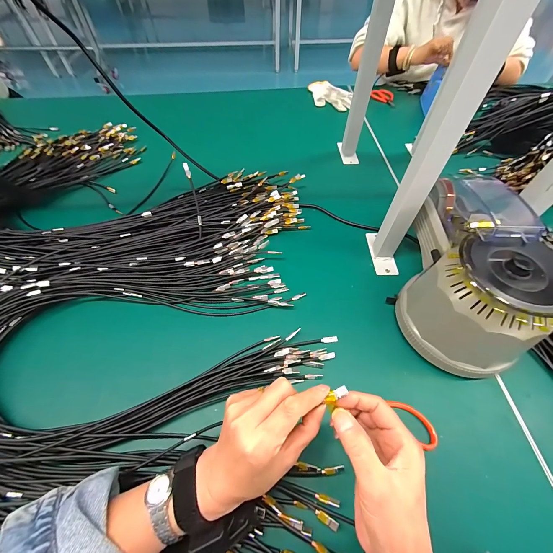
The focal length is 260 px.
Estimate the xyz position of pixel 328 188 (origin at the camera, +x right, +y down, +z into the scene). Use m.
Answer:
(0.139, -0.235, 0.700)

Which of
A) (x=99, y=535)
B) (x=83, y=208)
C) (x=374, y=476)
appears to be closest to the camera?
(x=374, y=476)

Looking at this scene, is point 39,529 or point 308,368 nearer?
point 39,529

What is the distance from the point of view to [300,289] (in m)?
0.441

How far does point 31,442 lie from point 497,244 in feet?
1.918

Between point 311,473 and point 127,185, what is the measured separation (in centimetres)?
67.1

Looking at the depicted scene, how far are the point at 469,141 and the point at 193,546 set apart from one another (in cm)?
93.1

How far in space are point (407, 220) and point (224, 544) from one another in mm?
437

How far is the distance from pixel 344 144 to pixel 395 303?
441 millimetres

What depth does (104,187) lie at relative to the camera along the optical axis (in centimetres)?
61.2

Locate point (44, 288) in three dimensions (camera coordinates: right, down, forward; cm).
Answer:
(-36.3, 1.9, 41.0)

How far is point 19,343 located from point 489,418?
2.164 ft

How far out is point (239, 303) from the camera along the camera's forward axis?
1.407ft

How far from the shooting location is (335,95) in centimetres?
87.1

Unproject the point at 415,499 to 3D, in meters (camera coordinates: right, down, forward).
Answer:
(0.100, 0.159, 0.187)

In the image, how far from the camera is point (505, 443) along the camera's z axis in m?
0.309

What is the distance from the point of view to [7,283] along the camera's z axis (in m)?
0.423

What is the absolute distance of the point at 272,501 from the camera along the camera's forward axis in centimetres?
27.4

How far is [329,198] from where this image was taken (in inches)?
27.24

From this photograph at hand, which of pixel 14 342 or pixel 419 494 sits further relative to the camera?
pixel 14 342

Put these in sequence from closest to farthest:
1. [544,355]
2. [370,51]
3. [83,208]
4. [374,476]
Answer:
[374,476]
[544,355]
[370,51]
[83,208]

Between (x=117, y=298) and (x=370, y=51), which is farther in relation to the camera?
(x=370, y=51)

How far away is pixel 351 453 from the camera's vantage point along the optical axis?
0.194m
